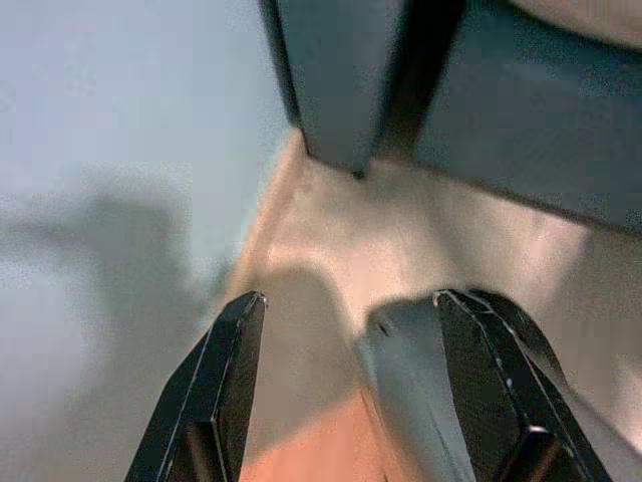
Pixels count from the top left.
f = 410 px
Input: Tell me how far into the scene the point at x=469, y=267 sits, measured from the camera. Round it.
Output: 53 cm.
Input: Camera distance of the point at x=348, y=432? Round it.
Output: 48 cm.
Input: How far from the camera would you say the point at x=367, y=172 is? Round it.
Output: 57 cm.
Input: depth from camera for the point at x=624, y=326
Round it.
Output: 50 cm.
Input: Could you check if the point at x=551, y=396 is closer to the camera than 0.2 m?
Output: Yep.
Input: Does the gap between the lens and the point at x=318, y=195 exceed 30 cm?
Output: Yep.
